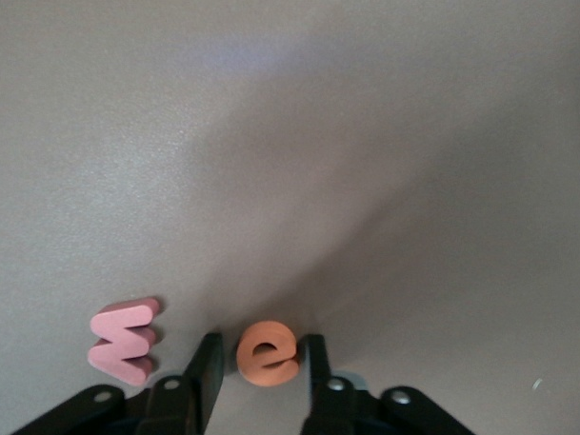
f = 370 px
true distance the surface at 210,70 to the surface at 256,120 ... 2.5 centimeters
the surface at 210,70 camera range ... 13.8 centimeters
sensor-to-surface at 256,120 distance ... 14.1 centimeters
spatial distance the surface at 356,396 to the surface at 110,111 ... 13.3 centimeters
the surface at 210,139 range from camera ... 14.2 centimeters
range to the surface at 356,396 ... 11.3 centimeters
